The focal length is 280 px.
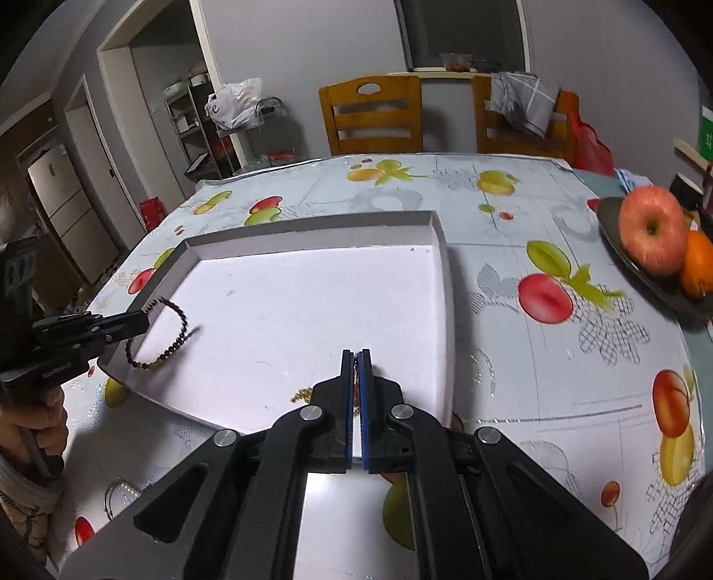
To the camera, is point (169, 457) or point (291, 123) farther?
point (291, 123)

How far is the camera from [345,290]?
224 mm

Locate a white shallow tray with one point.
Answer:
[312, 223]

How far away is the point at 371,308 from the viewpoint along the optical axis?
20.6 cm

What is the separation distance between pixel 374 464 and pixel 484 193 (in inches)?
13.16

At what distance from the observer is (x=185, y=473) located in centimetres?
4.9

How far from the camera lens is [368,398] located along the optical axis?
0.281 ft

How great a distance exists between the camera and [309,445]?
0.070m

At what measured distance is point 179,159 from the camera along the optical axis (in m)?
1.934

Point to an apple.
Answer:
(653, 230)

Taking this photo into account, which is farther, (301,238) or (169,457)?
(301,238)

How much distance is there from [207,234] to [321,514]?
0.295 m

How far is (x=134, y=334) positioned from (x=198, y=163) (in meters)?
2.544

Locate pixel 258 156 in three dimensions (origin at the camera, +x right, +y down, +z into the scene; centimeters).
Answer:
(-51.6, -73.6, 129.2)

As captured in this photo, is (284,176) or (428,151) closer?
(284,176)

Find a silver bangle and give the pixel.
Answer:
[118, 495]

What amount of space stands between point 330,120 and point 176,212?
775 mm

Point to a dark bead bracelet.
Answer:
(184, 319)

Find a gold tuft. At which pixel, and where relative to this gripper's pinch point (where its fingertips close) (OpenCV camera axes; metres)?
(301,395), offset (-0.034, 0.029, 0.036)

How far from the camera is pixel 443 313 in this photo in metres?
0.166

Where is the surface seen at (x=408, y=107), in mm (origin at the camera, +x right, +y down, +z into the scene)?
(202, -683, 831)

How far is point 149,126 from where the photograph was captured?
1.507 meters
